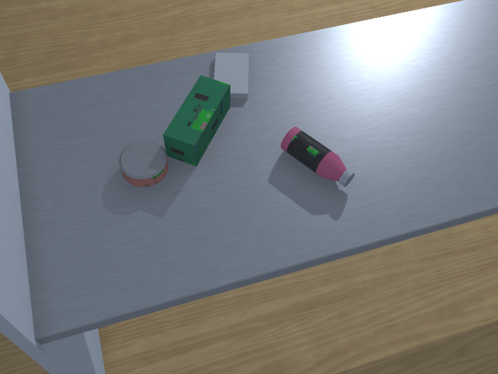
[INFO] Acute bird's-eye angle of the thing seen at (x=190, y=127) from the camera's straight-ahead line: 20°
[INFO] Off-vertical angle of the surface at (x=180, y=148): 0°
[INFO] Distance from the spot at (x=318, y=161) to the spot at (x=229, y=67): 30 centimetres
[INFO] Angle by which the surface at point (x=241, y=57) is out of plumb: 90°
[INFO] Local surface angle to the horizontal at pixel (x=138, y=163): 0°
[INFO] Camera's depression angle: 58°
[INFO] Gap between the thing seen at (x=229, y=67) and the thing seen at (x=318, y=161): 13 centimetres
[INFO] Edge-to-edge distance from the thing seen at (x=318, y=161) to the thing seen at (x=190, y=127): 13 centimetres
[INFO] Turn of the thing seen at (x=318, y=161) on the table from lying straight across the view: 42°
